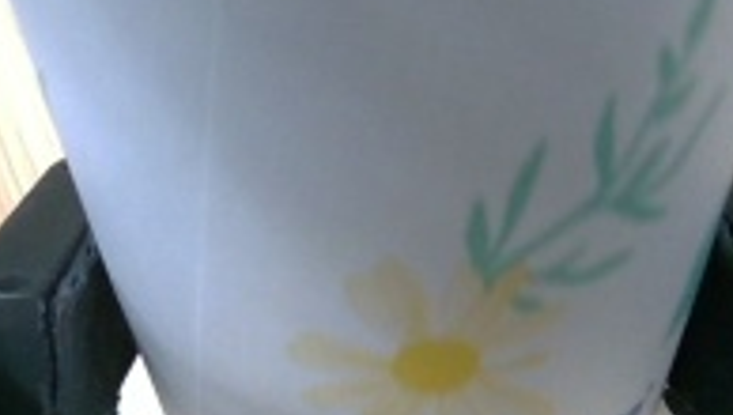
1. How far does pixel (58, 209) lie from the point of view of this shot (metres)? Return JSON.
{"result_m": 0.082}
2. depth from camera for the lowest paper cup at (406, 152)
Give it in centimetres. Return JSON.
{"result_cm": 5.0}
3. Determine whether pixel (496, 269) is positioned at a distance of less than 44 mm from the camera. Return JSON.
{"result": false}
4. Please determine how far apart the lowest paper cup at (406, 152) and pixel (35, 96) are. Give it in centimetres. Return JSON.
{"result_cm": 17.0}
